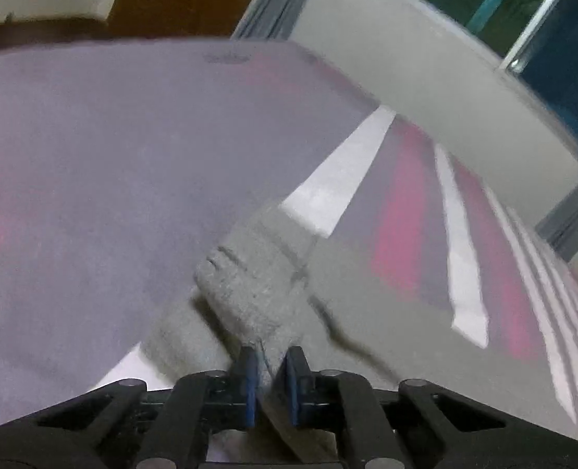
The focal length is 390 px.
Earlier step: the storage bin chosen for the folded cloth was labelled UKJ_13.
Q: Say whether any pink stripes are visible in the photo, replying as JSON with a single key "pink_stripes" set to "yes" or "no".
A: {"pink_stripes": "yes"}
Q: Would the surface at 165,30 be more than 390cm from the camera in this shot? Answer yes or no.
A: no
Q: Tell me the distance between the camera and the spot at 26,193. (Unit: centimetres)
A: 20.5
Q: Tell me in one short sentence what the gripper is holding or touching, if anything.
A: The gripper is touching a bunched-up grey cloth.
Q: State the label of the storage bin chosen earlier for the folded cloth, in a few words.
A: UKJ_13
Q: So how far away from us is the surface at 540,250 in this picture in centimetres?
A: 94.1
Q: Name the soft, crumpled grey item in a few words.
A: a piece of grey fabric
Q: the depth at the surface at 533,70 in centimetres?
A: 155.0
